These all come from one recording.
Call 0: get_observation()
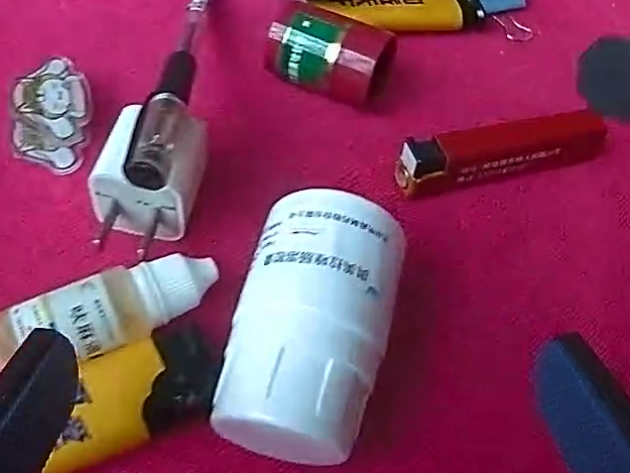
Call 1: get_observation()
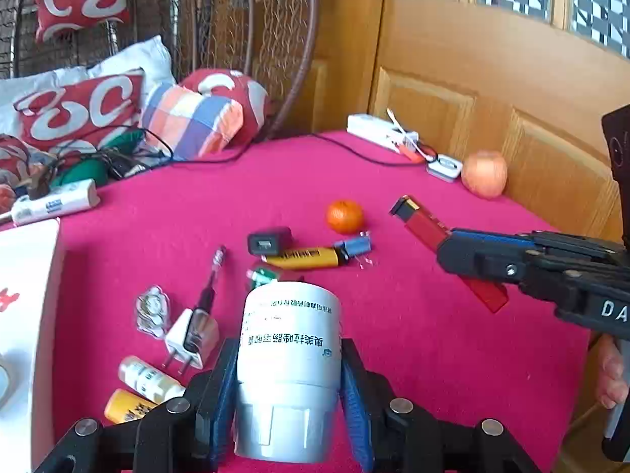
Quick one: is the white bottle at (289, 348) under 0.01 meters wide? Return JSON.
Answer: {"estimate": false}
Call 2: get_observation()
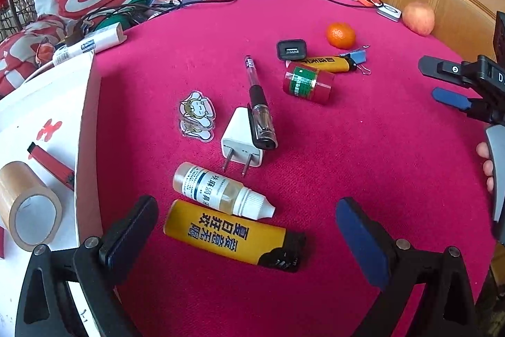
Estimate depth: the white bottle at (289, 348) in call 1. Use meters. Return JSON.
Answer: {"estimate_m": 0.092}
